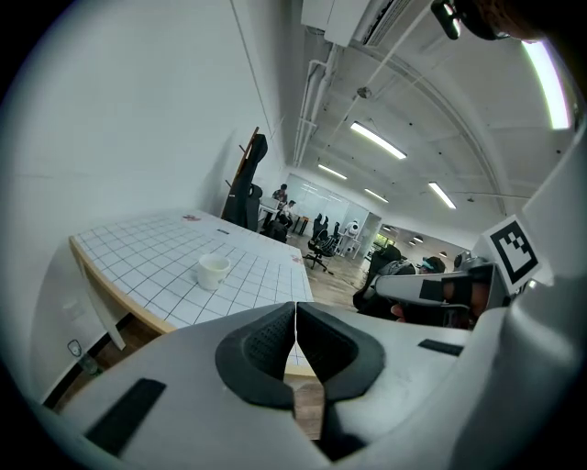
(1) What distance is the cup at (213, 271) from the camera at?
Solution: ~36.8 cm.
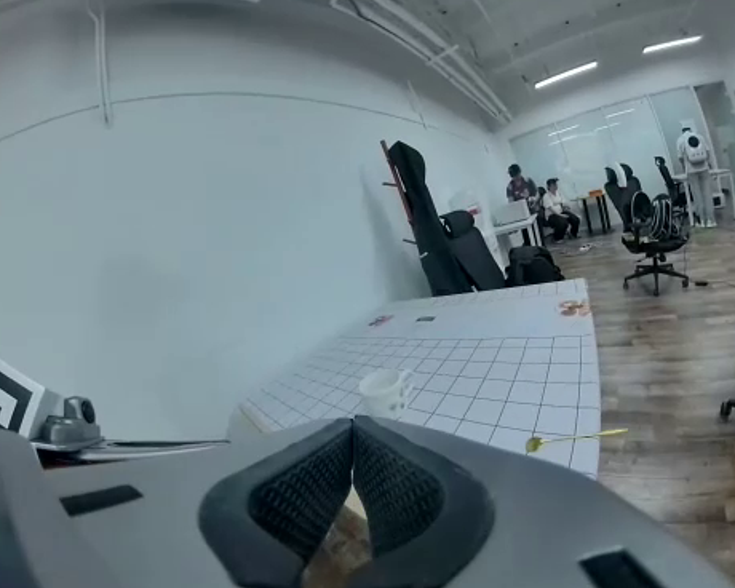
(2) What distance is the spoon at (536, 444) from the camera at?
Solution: ~30.8 cm.
